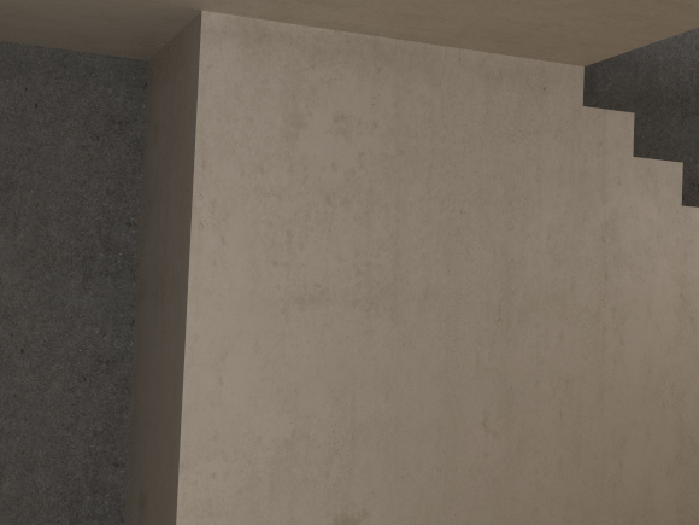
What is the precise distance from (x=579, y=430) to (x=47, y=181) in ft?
7.73

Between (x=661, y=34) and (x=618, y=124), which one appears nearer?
(x=661, y=34)

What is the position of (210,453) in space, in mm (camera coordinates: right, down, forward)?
(-486, 666, 3698)

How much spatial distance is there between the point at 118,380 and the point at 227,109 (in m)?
1.30

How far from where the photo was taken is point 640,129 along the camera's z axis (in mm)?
5509

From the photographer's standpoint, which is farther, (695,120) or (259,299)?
(695,120)

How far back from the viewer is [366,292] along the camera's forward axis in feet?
13.0

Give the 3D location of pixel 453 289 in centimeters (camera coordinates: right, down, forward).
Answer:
(39, 10, 412)

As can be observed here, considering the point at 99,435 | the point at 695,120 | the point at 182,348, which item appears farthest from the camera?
the point at 695,120

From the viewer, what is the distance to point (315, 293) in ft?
12.7

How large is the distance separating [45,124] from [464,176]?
1.70 meters

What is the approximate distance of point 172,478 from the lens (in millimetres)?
3713

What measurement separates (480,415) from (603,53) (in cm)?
146

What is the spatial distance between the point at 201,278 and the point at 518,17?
55.7 inches

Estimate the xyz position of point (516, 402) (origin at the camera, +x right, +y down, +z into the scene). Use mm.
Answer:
(643, 543, 4214)

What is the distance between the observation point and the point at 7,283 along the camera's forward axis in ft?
13.8

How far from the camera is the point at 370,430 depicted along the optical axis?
3955mm

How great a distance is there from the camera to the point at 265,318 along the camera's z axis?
3803mm

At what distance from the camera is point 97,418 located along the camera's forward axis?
433 cm

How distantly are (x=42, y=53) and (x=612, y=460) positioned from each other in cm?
283

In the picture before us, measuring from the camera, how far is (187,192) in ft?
12.4

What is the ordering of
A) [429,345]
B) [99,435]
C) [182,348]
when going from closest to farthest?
[182,348], [429,345], [99,435]

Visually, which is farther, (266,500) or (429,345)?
(429,345)
